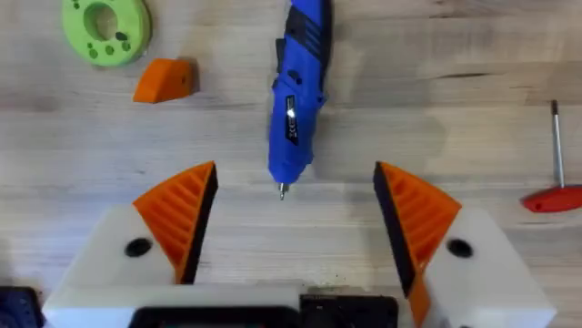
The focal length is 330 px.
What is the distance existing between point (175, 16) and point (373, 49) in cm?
21.5

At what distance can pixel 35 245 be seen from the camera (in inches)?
17.67

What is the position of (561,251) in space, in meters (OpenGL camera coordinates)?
(0.322, -0.113, -0.401)

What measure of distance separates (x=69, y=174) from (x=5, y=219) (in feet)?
0.395

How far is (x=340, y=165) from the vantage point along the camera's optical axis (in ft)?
1.282

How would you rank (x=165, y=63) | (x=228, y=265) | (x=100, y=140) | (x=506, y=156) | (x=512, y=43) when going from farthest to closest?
1. (x=228, y=265)
2. (x=100, y=140)
3. (x=506, y=156)
4. (x=512, y=43)
5. (x=165, y=63)

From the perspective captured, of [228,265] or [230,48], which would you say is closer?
[230,48]

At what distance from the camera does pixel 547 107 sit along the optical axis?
0.358 metres

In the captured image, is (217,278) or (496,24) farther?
(217,278)

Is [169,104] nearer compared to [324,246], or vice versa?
[169,104]

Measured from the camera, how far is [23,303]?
1.524 feet

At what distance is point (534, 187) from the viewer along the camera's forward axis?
0.382 m

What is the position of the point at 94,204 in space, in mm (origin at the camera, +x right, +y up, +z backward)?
(-257, -59, -426)

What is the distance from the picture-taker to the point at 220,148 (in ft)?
1.294

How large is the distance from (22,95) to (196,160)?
0.219 metres

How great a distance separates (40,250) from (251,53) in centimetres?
39.1

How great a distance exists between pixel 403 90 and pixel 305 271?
0.835 feet

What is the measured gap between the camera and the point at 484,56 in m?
0.349

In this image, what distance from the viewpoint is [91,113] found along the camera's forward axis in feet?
1.292

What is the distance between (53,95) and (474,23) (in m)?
0.475

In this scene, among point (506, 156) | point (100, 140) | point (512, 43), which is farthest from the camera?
point (100, 140)

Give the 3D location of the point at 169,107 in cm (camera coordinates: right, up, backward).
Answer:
(-14.5, 5.9, -38.6)

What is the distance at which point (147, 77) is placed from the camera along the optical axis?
1.005 ft
